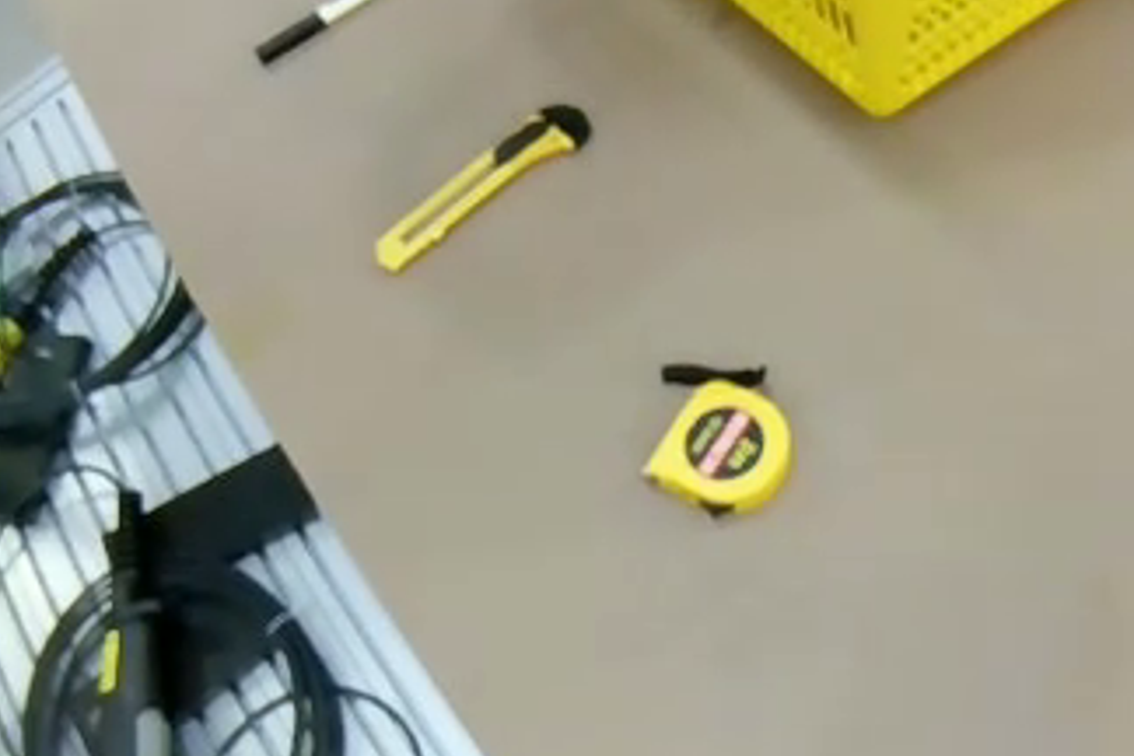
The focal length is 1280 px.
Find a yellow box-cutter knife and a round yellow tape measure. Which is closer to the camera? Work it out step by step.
Yellow box-cutter knife: pixel (554, 131), depth ≈ 73.6 cm
Round yellow tape measure: pixel (726, 446), depth ≈ 62.5 cm
Depths: 62.5 < 73.6
Closer: round yellow tape measure
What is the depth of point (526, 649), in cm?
63.0
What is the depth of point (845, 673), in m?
0.58
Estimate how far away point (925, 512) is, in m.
0.60
